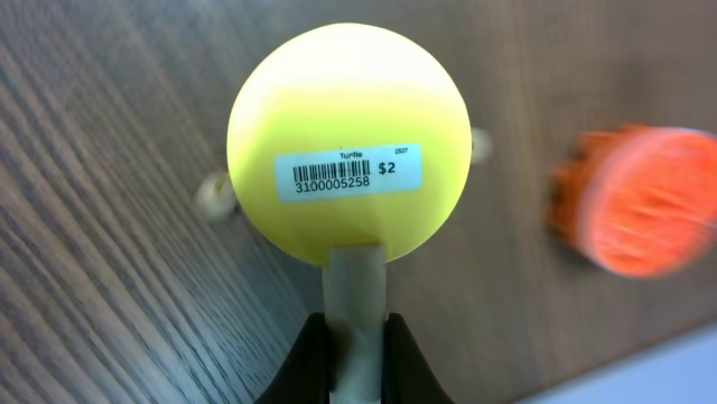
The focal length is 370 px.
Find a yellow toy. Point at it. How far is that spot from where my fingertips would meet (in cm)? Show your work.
Where the fingertips would meet: pixel (355, 331), depth ≈ 9.5 cm
Yellow toy: pixel (348, 107), depth ≈ 7.4 cm
Forward = object depth − fingertip depth = 7.4 − 9.5 = -2.1 cm
Right of the fingertips ≈ -0.1 cm
Down from the fingertips ≈ -5.3 cm
Straight-line distance = √(forward² + right² + down²) = √((-2.1)² + (-0.1)² + (-5.3)²) = 5.7 cm
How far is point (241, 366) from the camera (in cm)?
13.8
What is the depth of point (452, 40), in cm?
11.3
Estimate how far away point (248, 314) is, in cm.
13.1
